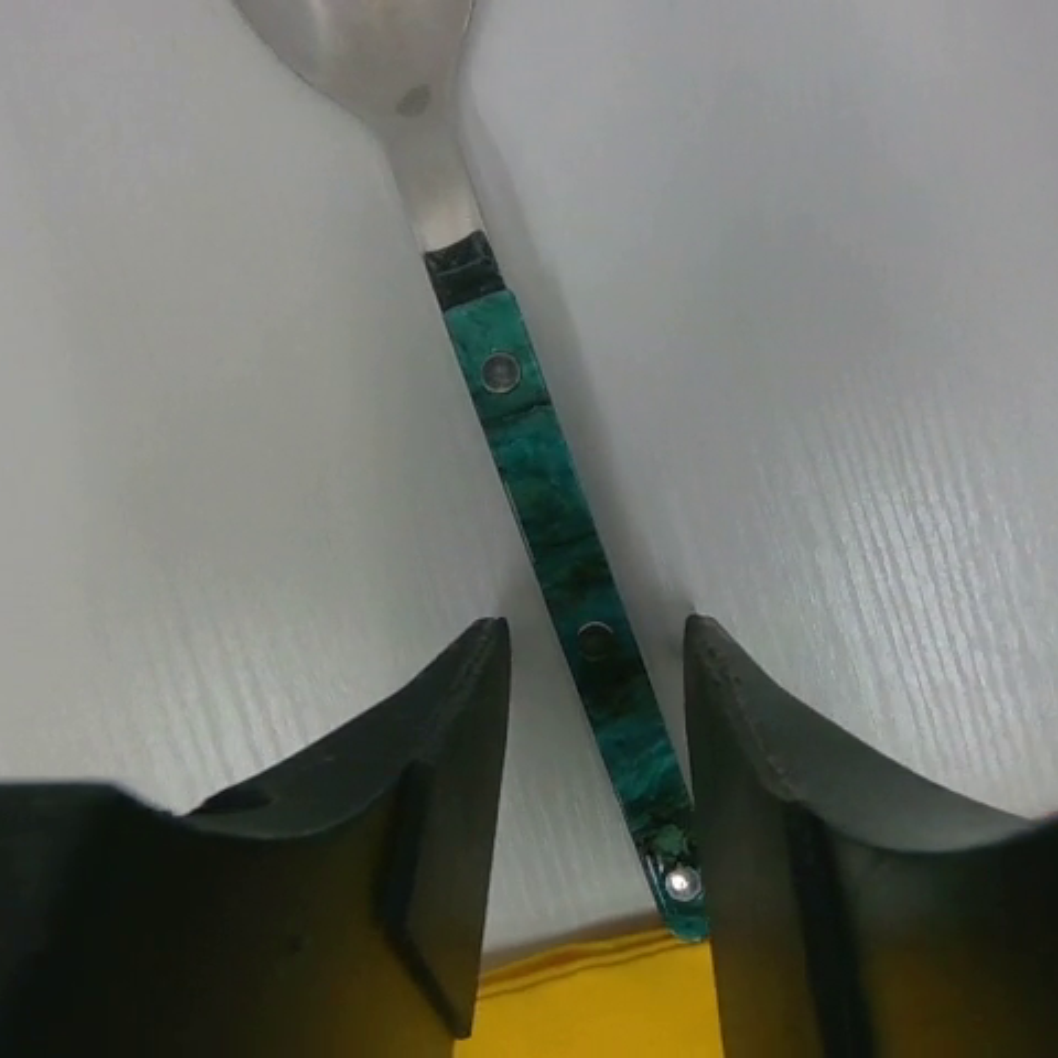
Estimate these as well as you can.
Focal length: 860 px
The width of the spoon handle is 12 mm.
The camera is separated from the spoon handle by 135 mm.
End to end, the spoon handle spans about 123 mm.
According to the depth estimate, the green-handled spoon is 135 mm from the camera.
